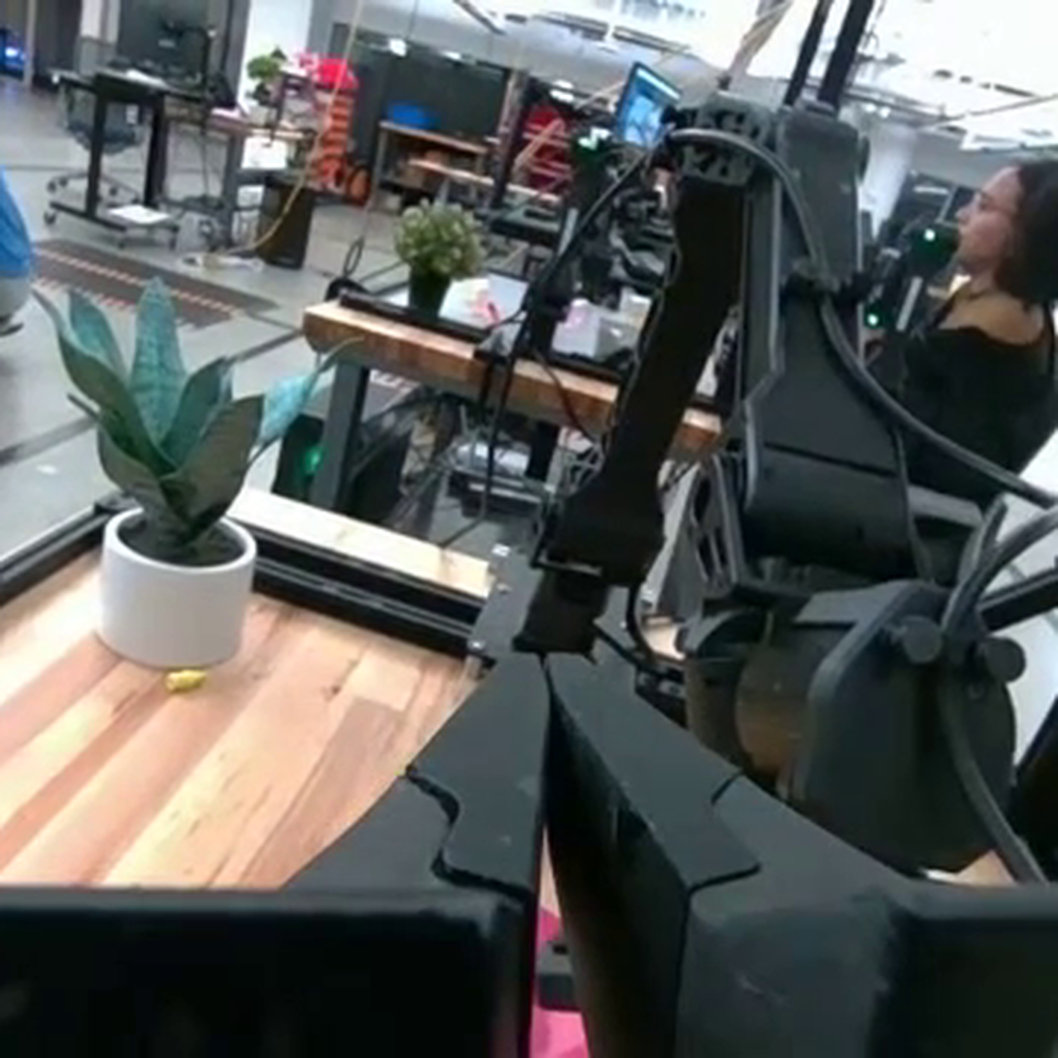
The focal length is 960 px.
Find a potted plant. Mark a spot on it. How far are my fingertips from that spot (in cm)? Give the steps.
Where the fingertips would meet: at (558, 703), depth: about 11.0 cm
Potted plant: at (442, 251), depth: about 196.4 cm
Ahead = object depth - fingertip depth = 196.4 - 11.0 = 185.4 cm
Right of the fingertips: about -6.8 cm
Down from the fingertips: about -60.8 cm
Straight-line distance = sqrt(ahead^2 + right^2 + down^2) = sqrt(185.4^2 + (-6.8)^2 + (-60.8)^2) = 195.2 cm
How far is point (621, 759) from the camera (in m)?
0.078
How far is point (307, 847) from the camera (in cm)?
52.2
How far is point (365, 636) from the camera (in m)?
0.742
